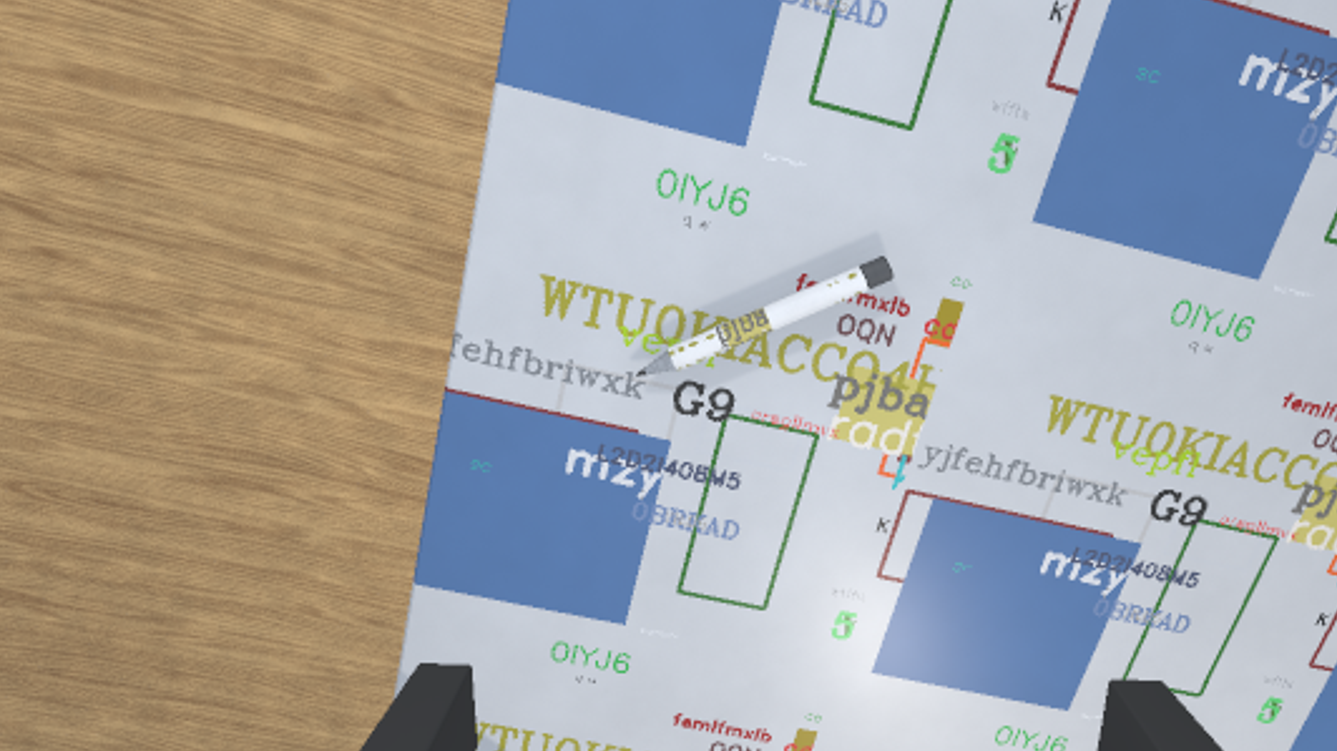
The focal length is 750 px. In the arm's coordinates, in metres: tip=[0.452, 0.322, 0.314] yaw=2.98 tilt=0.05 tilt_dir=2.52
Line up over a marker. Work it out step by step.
Marker: at (772, 317)
Where the gripper would land: (724, 297)
Gap right in the picture ≈ 0.023 m
Gap up in the picture ≈ -0.007 m
Picture right, in the arm's axes = (cos(yaw), sin(yaw)) = (cos(2.98), sin(2.98)) = (-0.987, 0.161)
Picture up, in the arm's axes = (-sin(yaw), cos(yaw)) = (-0.161, -0.987)
Move = gap right × picture right + gap up × picture up = 0.023 × (-0.987, 0.161) + (-0.007) × (-0.161, -0.987) = (-0.022, 0.011) m
Target = tip + move = (0.452, 0.322) + (-0.022, 0.011) = (0.430, 0.333) m
Length of the move = √((-0.022)² + 0.011²) = 0.025 m
Lined up before moving (within 0.02 m)? 0.025 ≥ 0.02, so no
